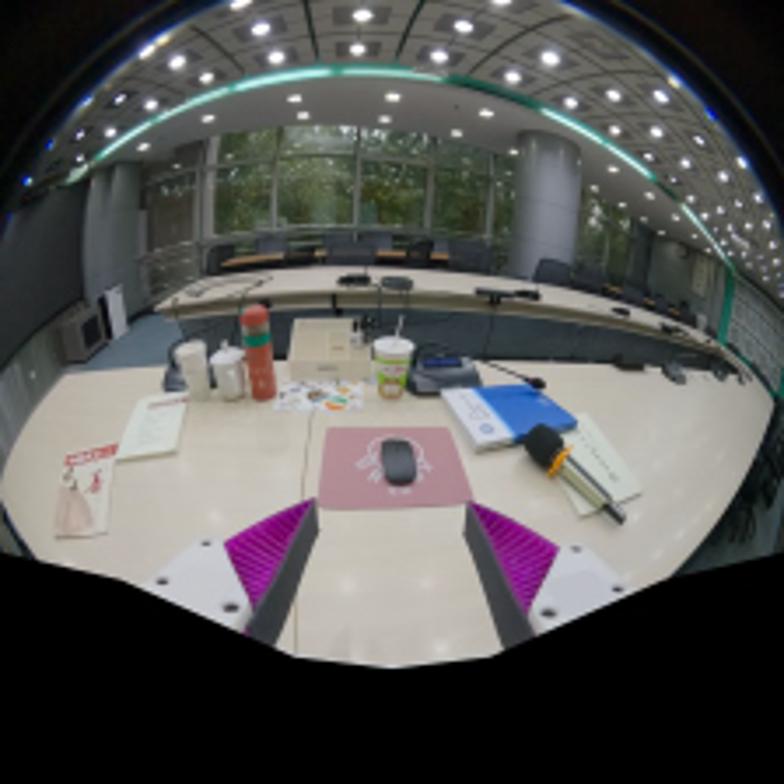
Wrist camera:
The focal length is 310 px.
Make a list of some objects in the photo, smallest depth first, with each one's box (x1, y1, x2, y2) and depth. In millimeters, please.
- black conference microphone: [522, 424, 626, 522], 525 mm
- pink mouse pad: [318, 427, 472, 511], 530 mm
- black computer mouse: [382, 438, 416, 486], 542 mm
- white notepad: [116, 392, 189, 462], 551 mm
- white notepad: [560, 413, 640, 514], 580 mm
- red bottle: [242, 304, 276, 402], 625 mm
- green and white cup: [374, 336, 413, 399], 660 mm
- sticker sheet: [276, 382, 364, 413], 732 mm
- beige box: [287, 318, 371, 382], 812 mm

